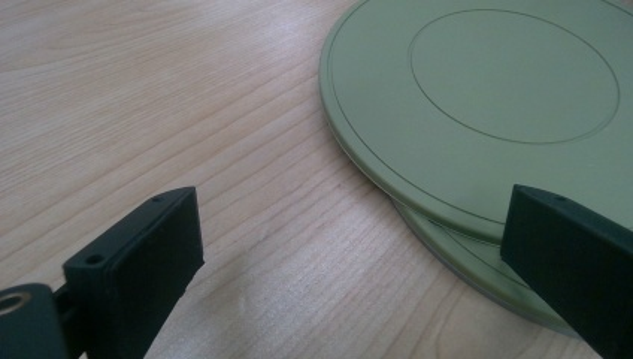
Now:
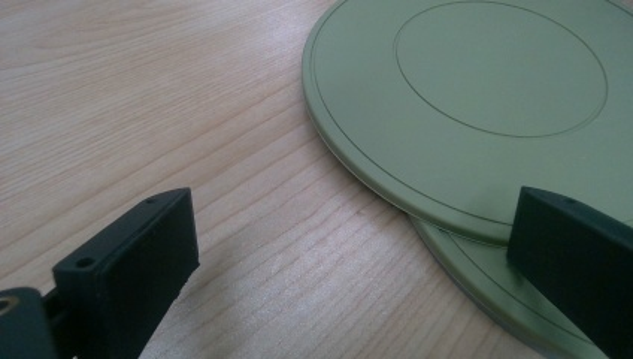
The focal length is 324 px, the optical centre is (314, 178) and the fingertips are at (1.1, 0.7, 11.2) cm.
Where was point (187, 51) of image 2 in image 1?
[185, 48]
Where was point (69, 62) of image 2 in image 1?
[78, 60]
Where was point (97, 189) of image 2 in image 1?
[105, 170]
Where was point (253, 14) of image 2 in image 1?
[246, 13]
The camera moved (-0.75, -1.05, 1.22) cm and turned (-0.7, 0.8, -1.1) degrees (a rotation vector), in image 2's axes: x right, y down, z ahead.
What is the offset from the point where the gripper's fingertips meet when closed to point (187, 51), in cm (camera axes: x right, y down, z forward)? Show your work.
In image 1: (185, 48)
Lens distortion: small
Without the rotation = (185, 48) rotated by (0.7, -0.8, 1.1) degrees = (182, 40)
Shift in y = 40 − 51 = -11 px
Pixels from centre = 40 − 178 = -138 px
Depth = (focal length × move down − pixels from centre × move ahead) ÷ shift = (324 × (-1.05) − (-138) × 1.22) ÷ (-11) = (-340.2 − (-168.36)) ÷ (-11) = -171.84 ÷ (-11) = 15.6 cm
Right of the camera = (x − centre x) × depth ÷ focal length = (187 − 314) × 15.6 ÷ 324 = -6.1 cm
Down from the camera = (y − centre y) × depth ÷ focal length = (51 − 178) × 15.6 ÷ 324 = -6.1 cm
From the fingertips = (right, down, depth) − fingertips = (-6.1, -6.1, 15.6) − (1.1, 0.7, 11.2) = (-7.2, -6.8, 4.4) cm
Would the fingertips close on that exact spot? no
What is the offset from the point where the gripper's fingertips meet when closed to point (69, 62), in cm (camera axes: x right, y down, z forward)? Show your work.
In image 1: (78, 60)
Lens distortion: small
Without the rotation = (78, 60) rotated by (0.7, -0.8, 1.1) degrees = (72, 50)
Shift in y = 50 − 62 = -12 px
Pixels from centre = 50 − 178 = -128 px
Depth = (focal length × move down − pixels from centre × move ahead) ÷ shift = (324 × (-1.05) − (-128) × 1.22) ÷ (-12) = (-340.2 − (-156.16)) ÷ (-12) = -184.04 ÷ (-12) = 15.3 cm
Right of the camera ≈ -11.7 cm
Down from the camera ≈ -5.6 cm
From the fingertips = (right, down, depth) − fingertips = (-11.7, -5.6, 15.3) − (1.1, 0.7, 11.2) = (-12.8, -6.3, 4.1) cm
Would the fingertips close on that exact spot? no
